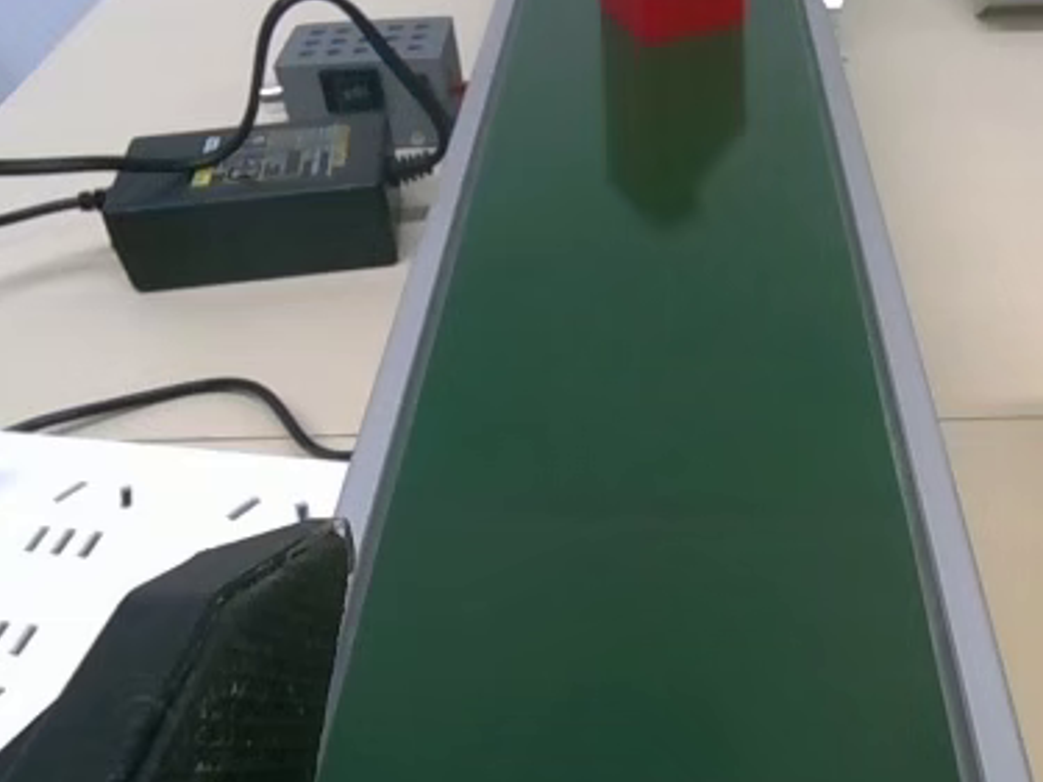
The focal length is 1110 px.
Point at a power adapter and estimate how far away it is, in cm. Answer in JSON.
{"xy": [296, 204], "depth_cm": 35.2}
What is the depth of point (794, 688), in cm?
14.3
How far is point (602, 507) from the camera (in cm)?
17.1
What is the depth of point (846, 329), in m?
0.203
